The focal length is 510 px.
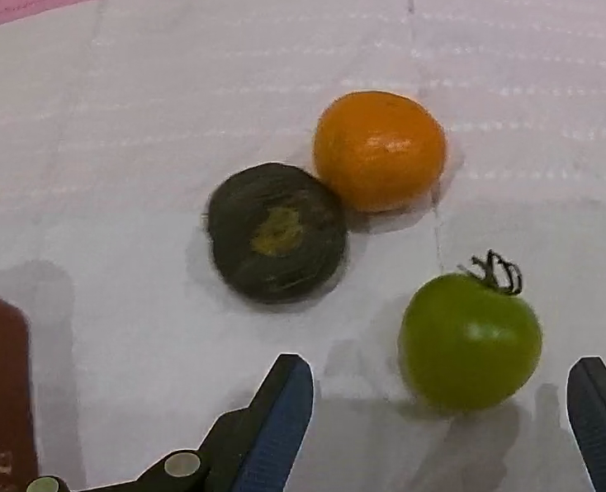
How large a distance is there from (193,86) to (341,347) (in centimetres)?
11.9

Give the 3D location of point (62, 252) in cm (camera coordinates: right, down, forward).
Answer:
(-9.0, 0.3, 17.3)

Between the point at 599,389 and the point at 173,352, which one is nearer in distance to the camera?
the point at 599,389

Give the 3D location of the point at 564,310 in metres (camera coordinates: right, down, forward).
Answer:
(0.079, 0.021, 0.140)

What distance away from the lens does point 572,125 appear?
0.540 feet

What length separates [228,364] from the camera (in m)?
0.15

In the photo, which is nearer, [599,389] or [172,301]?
[599,389]

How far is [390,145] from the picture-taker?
0.447ft

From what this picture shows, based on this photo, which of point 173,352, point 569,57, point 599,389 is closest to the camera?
point 599,389

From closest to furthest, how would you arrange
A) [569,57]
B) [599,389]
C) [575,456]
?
1. [599,389]
2. [575,456]
3. [569,57]

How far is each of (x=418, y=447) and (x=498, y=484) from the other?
25mm

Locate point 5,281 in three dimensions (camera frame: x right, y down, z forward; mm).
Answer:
(-118, 14, 173)

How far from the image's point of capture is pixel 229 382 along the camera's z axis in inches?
5.78

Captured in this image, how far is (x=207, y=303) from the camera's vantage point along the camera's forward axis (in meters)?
0.16

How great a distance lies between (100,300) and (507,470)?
13.8 cm

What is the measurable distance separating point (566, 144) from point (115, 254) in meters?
0.17

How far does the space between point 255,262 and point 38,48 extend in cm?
18.8

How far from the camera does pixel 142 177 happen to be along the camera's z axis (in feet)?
0.59

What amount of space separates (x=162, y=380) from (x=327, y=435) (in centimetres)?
5.3

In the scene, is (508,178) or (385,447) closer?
(385,447)

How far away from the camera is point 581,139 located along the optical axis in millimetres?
162

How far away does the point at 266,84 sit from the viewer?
7.46 inches

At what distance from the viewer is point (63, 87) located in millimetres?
209
